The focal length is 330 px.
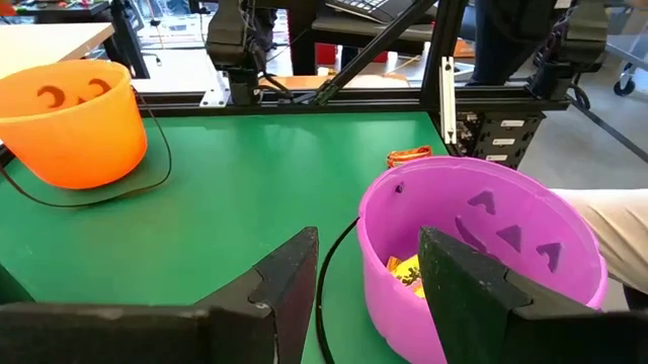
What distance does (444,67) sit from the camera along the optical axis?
1.878 feet

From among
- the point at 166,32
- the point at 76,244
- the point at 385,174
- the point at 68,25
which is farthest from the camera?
the point at 166,32

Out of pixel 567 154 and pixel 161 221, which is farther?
pixel 567 154

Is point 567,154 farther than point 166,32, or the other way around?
point 166,32

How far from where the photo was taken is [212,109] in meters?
0.621

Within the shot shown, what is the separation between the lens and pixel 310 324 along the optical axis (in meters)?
0.328

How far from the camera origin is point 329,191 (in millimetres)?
472

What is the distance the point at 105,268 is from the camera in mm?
376

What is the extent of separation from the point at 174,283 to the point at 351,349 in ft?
0.674

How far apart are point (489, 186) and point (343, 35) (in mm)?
685

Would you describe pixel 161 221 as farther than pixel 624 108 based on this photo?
No

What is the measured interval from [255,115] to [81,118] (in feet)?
0.947

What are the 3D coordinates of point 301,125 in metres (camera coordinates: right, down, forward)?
(-0.047, -0.109, 0.599)

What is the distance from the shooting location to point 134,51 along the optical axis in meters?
1.812

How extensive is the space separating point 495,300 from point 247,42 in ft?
1.873

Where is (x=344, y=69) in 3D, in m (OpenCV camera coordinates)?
(0.033, -0.211, 0.593)

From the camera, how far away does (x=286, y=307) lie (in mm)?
66

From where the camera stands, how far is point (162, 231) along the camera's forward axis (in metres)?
0.418

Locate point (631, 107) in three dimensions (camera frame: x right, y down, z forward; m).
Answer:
(2.157, -0.553, 2.299)

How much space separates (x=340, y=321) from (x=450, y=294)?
0.908ft

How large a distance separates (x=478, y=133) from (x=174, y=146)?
1.910 feet

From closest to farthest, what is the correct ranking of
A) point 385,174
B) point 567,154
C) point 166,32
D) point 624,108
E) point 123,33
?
point 385,174 < point 123,33 < point 567,154 < point 624,108 < point 166,32

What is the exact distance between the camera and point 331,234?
1.361 ft
